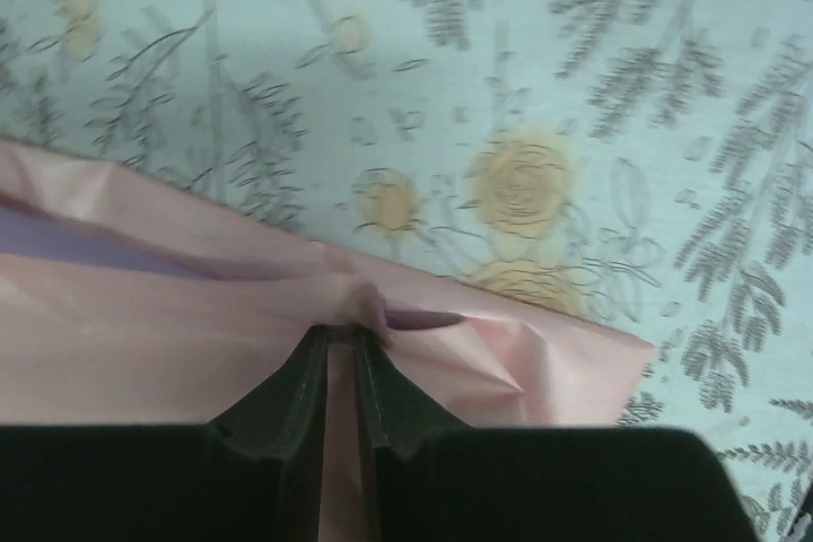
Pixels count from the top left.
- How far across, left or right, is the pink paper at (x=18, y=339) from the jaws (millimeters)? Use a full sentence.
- Seen from the wrist camera, the pink paper at (x=18, y=339) is offset from the fingertips by 108 millimetres left.
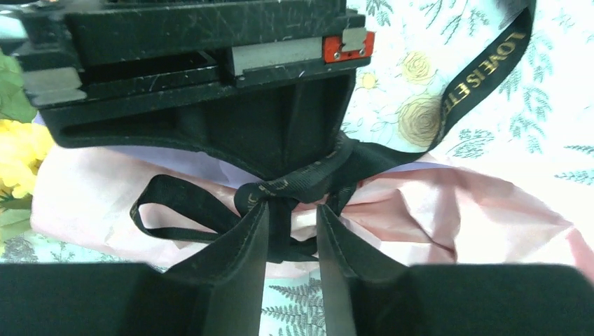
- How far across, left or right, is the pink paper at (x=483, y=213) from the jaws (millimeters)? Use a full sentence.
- Seen from the wrist camera, the pink paper is offset from the fingertips by 97 millimetres right.
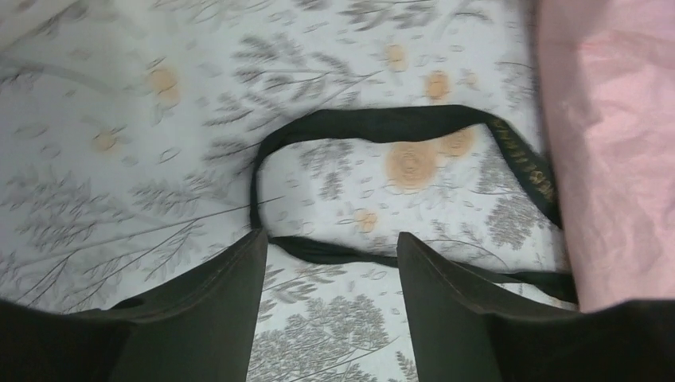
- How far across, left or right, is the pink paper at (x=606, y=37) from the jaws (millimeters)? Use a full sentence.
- Seen from the wrist camera, the pink paper at (x=606, y=37) is offset from the fingertips by 178 millimetres right.
